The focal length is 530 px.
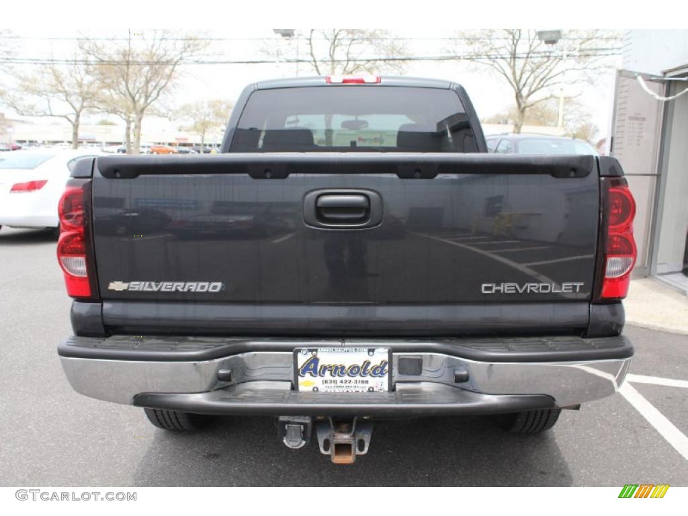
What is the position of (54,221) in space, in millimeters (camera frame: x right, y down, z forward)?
(-5276, -668, 9734)

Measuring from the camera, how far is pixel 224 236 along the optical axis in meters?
2.17

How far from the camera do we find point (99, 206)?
85.6 inches

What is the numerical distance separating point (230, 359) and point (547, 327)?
1311mm

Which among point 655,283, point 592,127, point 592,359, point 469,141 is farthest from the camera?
point 592,127

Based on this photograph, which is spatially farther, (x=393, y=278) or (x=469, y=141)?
(x=469, y=141)

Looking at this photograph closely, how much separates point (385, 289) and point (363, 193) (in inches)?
16.1

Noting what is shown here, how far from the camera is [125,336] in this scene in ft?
7.52

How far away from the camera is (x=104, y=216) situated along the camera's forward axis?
2176mm

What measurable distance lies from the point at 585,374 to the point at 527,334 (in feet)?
0.87

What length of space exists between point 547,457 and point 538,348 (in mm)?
1099

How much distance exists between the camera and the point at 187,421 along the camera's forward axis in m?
3.01

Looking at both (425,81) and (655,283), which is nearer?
(425,81)

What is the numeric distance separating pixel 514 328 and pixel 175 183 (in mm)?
1515

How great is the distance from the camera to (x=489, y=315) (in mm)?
2207

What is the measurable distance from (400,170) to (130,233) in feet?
3.69

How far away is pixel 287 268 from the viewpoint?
218 centimetres

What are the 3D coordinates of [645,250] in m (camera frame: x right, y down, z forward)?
(4.08, -0.10, 7.23)

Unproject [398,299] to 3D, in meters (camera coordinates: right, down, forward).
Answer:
(0.23, 0.17, 2.21)

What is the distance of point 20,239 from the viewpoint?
10492 mm

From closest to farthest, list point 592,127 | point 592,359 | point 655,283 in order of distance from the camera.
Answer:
point 592,359 → point 655,283 → point 592,127

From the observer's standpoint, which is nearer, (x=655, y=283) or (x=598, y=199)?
(x=598, y=199)

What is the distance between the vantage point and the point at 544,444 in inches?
119
